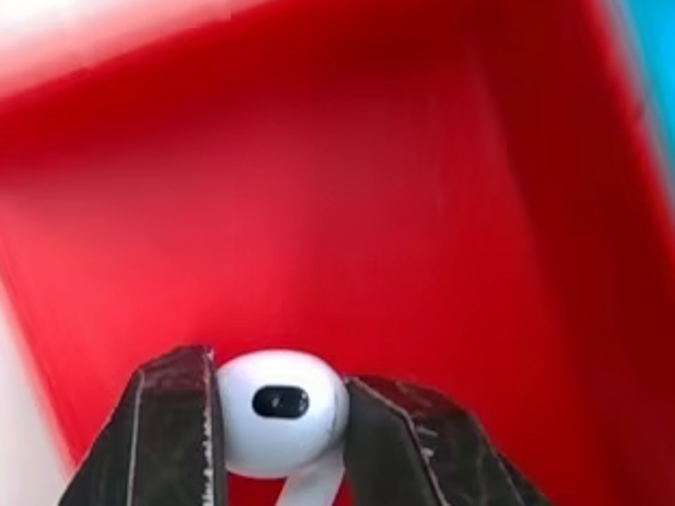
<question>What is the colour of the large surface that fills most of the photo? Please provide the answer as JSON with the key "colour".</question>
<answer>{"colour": "red"}</answer>
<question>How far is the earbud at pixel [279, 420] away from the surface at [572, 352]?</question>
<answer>roughly 44 millimetres</answer>
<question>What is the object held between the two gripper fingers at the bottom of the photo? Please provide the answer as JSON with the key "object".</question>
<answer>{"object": "earbud"}</answer>
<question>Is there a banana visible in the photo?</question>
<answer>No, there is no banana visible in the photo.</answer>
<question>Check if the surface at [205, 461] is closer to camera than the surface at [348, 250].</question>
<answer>yes</answer>
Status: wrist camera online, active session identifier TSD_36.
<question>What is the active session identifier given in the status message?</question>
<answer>The active session identifier is TSD_36.</answer>
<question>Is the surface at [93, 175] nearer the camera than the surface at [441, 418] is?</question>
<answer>no</answer>
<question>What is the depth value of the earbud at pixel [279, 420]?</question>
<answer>roughly 94 millimetres</answer>
